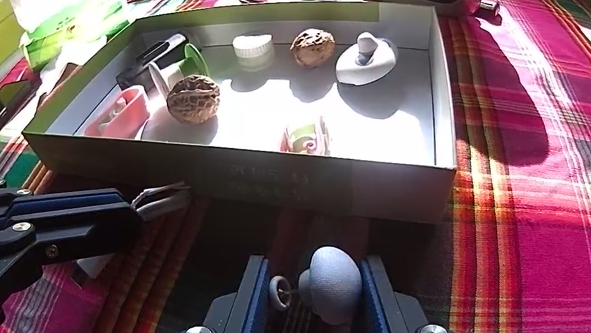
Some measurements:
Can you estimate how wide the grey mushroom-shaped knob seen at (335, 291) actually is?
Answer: 1.9 cm
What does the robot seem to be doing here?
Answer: Sorting small items with a box
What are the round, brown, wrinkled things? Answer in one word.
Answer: Walnuts
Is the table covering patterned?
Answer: Yes, it's plaid.
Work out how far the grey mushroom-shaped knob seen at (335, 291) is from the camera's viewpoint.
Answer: 10.3 cm
